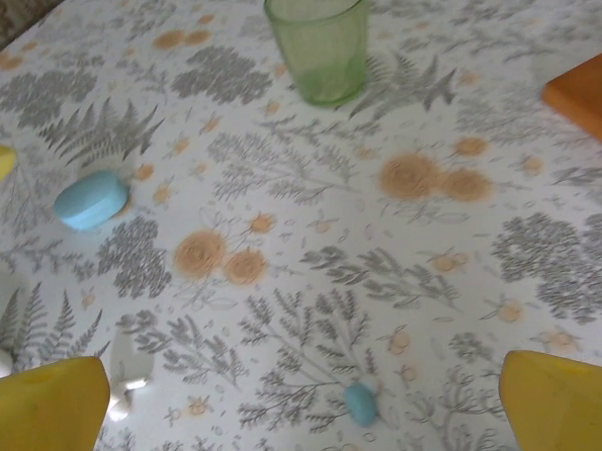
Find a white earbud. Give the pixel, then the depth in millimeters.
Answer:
[120,409], 248 millimeters

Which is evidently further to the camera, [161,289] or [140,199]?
[140,199]

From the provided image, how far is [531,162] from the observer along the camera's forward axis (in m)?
0.29

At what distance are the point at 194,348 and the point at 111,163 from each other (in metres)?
0.22

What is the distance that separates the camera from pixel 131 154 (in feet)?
1.27

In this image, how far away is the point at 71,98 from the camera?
465 mm

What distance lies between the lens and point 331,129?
0.35 meters

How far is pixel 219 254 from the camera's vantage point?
0.30 m

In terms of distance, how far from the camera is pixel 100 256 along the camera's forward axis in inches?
12.83

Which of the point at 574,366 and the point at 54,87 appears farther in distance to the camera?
the point at 54,87

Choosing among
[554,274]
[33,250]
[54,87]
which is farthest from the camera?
[54,87]

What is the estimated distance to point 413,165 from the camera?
0.31m

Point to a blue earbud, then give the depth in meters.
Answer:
(358, 403), 0.216 meters

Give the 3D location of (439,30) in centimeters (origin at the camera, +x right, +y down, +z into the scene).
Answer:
(14.0, -19.7, 39.5)

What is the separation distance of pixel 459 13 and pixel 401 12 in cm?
6.0

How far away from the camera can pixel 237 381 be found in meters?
0.25

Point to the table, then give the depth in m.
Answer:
[539,234], 0.261 m

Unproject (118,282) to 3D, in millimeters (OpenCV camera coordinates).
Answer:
(-143, 45, 308)

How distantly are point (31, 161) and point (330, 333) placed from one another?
0.37 m

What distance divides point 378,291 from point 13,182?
1.264 ft
